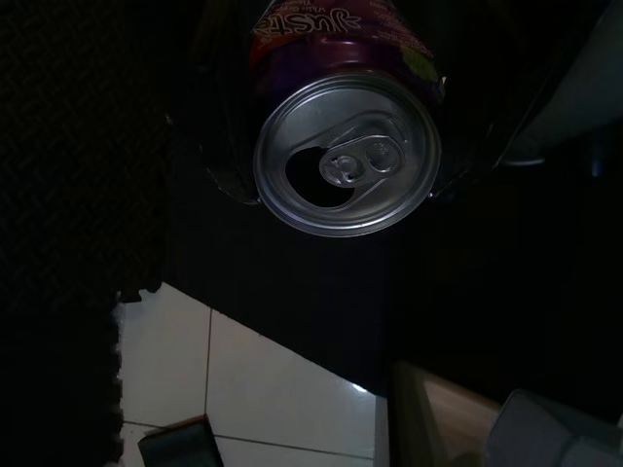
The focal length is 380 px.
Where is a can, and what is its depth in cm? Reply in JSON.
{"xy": [348, 88], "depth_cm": 7.4}
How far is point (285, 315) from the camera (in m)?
0.608
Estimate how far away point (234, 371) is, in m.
0.628
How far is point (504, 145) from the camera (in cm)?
7.4
